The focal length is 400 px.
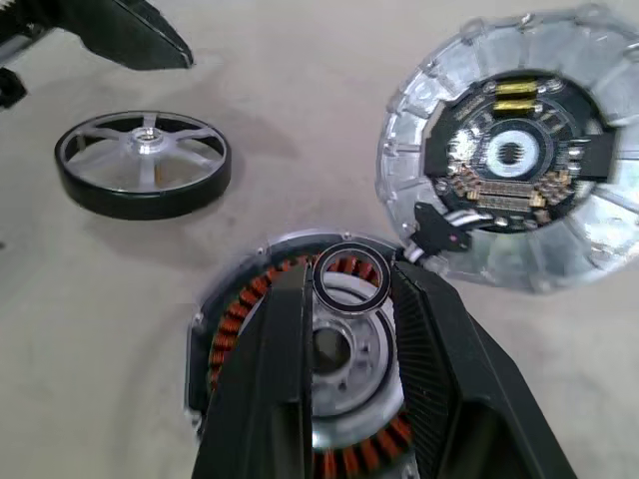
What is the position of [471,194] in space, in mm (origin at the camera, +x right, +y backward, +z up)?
(55, -137, 16)

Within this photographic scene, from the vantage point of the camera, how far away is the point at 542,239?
0.122 metres

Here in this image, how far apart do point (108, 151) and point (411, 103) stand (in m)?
0.144

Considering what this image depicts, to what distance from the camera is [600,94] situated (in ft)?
0.376

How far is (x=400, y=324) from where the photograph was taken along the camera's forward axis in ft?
0.292

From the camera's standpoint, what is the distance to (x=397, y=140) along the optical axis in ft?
0.493

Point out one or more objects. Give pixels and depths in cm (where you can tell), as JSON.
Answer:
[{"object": "small dark ring", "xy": [351, 280]}, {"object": "spoked rotor", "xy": [143, 165], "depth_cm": 18.8}]

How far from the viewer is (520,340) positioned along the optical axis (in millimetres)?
148

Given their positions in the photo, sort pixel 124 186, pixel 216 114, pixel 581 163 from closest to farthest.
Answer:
pixel 581 163 → pixel 124 186 → pixel 216 114

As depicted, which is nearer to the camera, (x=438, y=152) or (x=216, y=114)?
(x=438, y=152)

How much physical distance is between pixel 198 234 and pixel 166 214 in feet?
0.059

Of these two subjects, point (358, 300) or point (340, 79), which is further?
point (340, 79)

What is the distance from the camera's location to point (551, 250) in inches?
4.73

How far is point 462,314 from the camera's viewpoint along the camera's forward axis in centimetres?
7.2

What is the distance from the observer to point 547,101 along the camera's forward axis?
12.5 cm

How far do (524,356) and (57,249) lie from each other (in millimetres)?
214

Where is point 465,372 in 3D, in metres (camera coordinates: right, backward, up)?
(0.023, -0.060, -0.021)

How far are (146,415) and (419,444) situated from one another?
0.364 feet
